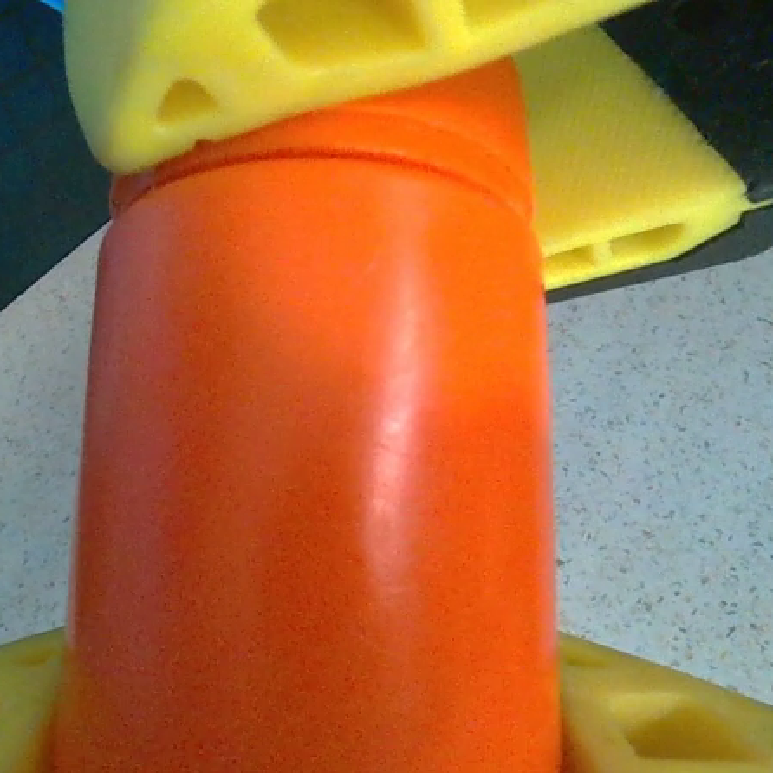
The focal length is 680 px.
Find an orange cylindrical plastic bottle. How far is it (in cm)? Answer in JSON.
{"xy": [314, 616], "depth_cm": 5.5}
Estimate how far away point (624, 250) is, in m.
0.101
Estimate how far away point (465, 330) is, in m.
0.060
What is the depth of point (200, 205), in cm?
6.1
